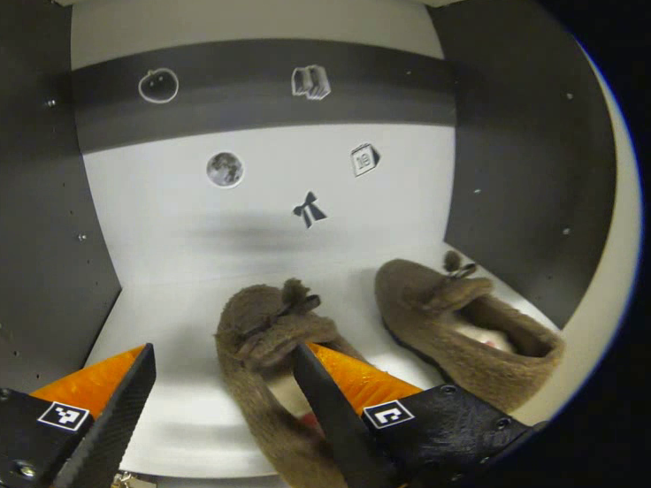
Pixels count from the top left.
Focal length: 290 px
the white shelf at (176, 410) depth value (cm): 16.4
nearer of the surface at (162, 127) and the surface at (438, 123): surface at (162, 127)
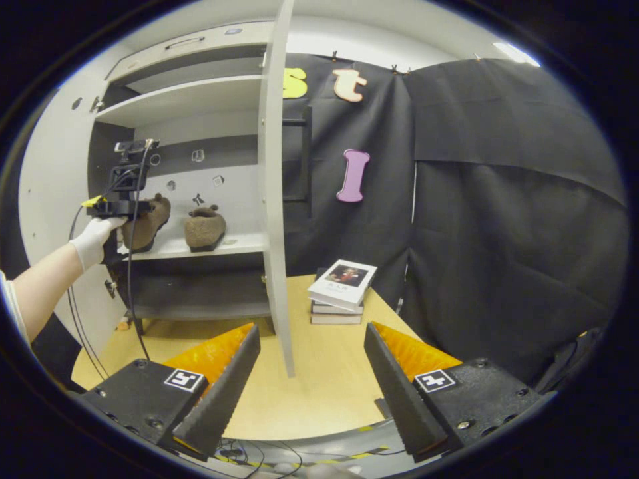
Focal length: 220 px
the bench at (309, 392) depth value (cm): 35.7
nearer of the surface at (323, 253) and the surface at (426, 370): surface at (426, 370)
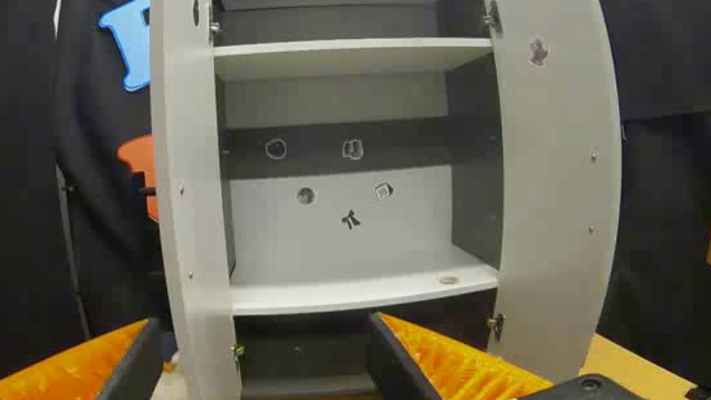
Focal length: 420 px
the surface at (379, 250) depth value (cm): 94.2
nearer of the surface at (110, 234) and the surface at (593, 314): surface at (593, 314)
